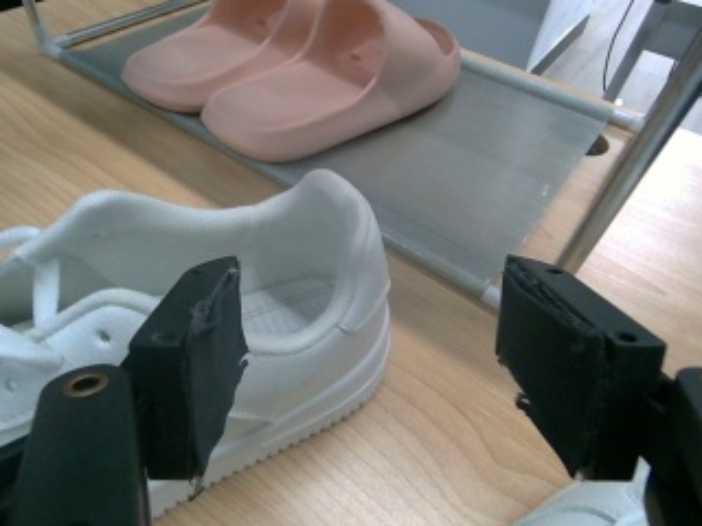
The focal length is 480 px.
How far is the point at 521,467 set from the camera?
0.716 ft

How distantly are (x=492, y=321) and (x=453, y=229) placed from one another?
71mm

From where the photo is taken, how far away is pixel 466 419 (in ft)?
0.76

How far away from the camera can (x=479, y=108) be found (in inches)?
16.37

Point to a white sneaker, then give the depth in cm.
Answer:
[286, 380], 16.9 cm

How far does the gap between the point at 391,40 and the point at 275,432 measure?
0.28 meters

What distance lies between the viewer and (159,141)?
13.97 inches

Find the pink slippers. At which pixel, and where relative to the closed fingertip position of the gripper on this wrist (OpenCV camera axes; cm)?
[306,66], offset (-4.1, -16.6, 27.2)

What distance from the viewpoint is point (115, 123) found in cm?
36.6

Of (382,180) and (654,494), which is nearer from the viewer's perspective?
(654,494)

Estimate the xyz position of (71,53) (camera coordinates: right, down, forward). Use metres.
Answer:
(-0.258, -0.193, 0.425)

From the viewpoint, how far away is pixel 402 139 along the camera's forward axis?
0.38 metres

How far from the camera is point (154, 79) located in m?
0.35

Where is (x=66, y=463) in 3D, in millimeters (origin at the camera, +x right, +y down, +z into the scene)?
(-31, 22, 50)

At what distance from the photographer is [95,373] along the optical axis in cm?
6.5

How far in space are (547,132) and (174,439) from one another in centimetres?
40.3

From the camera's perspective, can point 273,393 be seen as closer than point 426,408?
Yes

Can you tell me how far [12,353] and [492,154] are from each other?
1.104ft

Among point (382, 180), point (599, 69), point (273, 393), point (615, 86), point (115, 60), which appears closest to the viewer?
point (273, 393)
